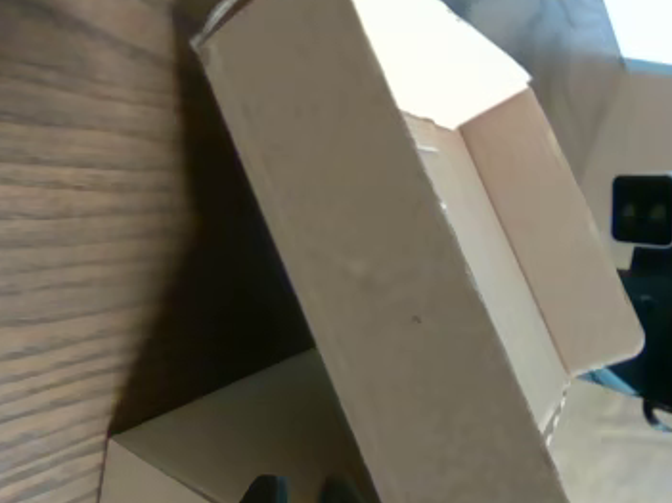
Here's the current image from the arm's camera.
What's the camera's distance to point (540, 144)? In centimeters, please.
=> 29.3 centimeters
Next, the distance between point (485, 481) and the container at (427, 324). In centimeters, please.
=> 3.0 centimeters
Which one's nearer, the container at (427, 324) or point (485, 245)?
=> the container at (427, 324)
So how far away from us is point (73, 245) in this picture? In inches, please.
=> 5.5 inches
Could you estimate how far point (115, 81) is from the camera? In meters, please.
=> 0.137 meters
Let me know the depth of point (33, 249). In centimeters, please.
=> 13.0 centimeters
